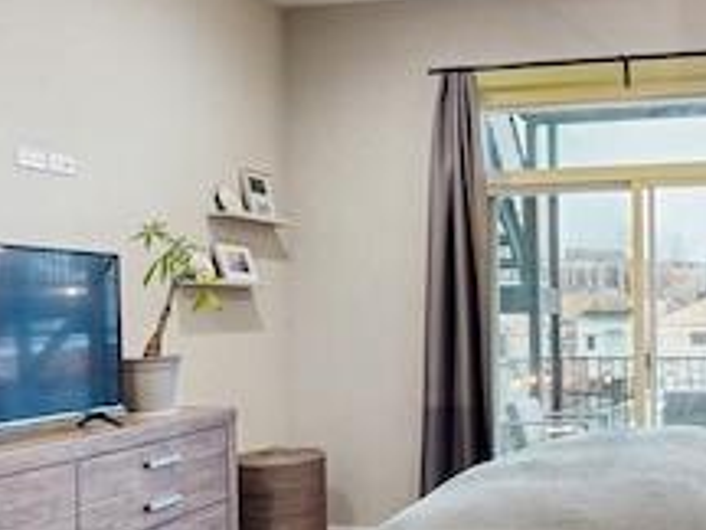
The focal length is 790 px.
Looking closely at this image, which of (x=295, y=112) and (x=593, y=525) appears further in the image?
(x=295, y=112)

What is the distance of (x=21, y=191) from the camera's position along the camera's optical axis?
3.25 metres

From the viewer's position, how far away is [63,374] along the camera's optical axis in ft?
9.96

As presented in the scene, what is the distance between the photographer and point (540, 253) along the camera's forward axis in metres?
4.11

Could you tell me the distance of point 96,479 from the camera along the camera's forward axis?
112 inches

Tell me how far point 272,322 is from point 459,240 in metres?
1.08

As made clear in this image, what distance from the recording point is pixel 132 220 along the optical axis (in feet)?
12.1

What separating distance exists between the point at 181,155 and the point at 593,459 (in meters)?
2.56

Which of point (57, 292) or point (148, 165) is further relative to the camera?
point (148, 165)

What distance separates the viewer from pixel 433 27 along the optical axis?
428 centimetres

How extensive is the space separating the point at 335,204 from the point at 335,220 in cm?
9

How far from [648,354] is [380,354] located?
4.66 feet

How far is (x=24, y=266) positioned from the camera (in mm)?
2946

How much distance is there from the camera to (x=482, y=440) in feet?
13.1

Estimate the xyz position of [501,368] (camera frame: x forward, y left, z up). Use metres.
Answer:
(4.19, -0.81, -0.55)

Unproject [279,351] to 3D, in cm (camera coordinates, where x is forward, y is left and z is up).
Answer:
(450, 31, -46)

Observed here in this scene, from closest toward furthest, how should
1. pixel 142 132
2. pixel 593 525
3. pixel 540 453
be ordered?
pixel 593 525
pixel 540 453
pixel 142 132

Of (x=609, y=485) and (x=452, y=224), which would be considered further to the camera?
(x=452, y=224)

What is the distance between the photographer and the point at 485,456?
399cm

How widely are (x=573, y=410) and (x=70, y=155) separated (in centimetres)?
246

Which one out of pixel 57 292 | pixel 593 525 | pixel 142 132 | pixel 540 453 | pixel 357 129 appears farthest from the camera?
pixel 357 129

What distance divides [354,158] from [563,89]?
3.85 feet

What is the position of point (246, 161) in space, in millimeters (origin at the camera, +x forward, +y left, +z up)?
(4363, 441, 504)
